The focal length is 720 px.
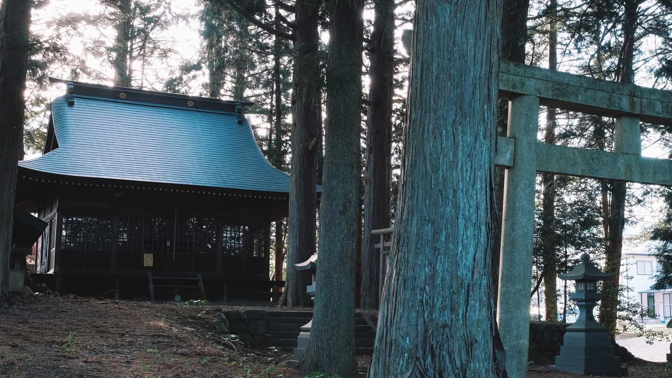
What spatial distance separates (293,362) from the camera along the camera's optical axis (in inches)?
362

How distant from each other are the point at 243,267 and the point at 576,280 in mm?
9169

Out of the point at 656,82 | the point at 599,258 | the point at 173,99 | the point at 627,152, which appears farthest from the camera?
the point at 173,99

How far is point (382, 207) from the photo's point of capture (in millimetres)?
15595

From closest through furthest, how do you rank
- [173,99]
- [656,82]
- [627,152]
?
[627,152] < [656,82] < [173,99]

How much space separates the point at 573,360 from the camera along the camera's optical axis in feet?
38.7

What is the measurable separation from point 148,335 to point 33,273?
32.8ft

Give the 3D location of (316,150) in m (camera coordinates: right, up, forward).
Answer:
(-0.40, 0.82, 15.56)

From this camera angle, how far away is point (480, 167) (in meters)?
4.83

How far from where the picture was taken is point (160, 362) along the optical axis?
7.71 meters

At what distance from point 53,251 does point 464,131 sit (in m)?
15.2

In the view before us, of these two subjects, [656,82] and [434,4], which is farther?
[656,82]

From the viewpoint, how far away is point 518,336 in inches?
275

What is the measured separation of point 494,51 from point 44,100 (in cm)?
2179

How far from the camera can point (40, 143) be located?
26.1 metres

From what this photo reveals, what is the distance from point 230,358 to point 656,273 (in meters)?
11.4

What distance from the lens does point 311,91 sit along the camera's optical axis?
27.6ft

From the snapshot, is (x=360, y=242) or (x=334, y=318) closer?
(x=334, y=318)

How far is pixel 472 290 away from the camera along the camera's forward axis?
15.2 ft

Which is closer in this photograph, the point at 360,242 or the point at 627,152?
the point at 627,152

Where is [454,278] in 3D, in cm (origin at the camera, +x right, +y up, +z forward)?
(77, -58, 463)

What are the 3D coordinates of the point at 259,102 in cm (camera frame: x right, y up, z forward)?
(-266, 306, 2582)

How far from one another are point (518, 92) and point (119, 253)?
42.4 ft
